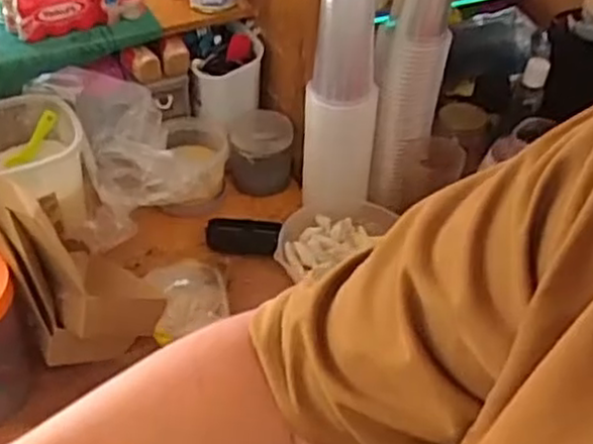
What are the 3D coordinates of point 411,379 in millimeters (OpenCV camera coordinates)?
(51, 72, 350)

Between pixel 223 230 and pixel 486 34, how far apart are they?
0.452m

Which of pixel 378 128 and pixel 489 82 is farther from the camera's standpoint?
pixel 489 82

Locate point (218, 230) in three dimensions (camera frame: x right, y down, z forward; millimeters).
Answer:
(-108, 12, 1013)

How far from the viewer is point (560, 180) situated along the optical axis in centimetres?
29.6

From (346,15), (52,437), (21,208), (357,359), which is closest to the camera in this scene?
(357,359)

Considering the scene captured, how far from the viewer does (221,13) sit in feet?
3.546

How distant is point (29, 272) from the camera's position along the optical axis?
74.5cm

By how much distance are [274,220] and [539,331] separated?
787 mm

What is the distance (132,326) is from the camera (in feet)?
2.592

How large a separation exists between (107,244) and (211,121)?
0.253 m

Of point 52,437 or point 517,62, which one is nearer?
point 52,437

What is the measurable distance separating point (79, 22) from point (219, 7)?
208 mm

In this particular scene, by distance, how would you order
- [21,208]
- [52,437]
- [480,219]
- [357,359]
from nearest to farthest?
[480,219] → [357,359] → [52,437] → [21,208]

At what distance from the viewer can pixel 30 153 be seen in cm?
100.5

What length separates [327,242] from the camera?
0.990m

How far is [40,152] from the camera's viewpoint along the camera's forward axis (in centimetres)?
100.4

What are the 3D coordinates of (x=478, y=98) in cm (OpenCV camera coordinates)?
(26.9, -18.8, 116.2)

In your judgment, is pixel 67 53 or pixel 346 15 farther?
pixel 67 53

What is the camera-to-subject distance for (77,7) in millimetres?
999

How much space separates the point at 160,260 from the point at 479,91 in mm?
539

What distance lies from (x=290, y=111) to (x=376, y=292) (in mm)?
729

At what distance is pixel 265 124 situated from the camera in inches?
41.73
